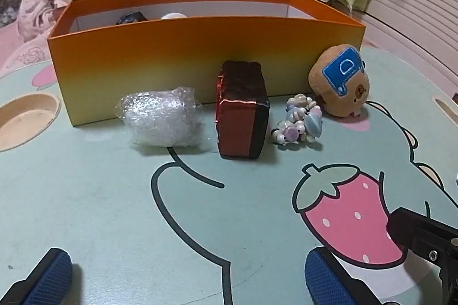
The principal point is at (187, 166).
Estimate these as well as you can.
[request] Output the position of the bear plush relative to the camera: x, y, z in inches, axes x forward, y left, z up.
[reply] [6.5, -4.1, 2.4]
